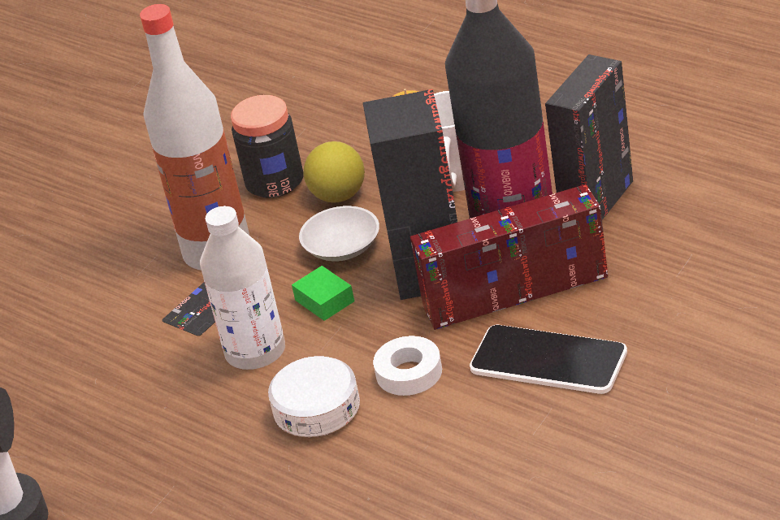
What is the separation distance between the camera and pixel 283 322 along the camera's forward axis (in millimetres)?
2080

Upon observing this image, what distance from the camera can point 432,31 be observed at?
246.8 centimetres

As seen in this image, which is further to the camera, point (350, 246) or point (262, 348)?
point (350, 246)

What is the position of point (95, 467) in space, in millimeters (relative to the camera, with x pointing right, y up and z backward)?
(-283, -200, -1953)

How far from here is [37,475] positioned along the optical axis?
1956 millimetres

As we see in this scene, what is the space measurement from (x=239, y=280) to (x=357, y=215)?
25.2cm

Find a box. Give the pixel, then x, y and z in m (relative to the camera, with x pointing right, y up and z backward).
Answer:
(591, 132), at (0.205, 0.130, -2.058)

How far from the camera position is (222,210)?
6.417 ft

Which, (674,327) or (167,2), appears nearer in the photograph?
(674,327)

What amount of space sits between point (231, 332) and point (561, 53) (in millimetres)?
613

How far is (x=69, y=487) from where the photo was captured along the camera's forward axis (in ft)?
6.35

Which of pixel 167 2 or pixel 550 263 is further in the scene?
pixel 167 2

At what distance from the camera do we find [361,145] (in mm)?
2304

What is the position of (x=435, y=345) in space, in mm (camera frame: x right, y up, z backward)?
(45, -84, -1986)

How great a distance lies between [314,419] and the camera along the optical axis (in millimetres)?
1919

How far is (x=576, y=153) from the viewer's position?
6.757 feet

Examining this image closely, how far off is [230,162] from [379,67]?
363 mm

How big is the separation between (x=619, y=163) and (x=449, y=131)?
18.3 cm
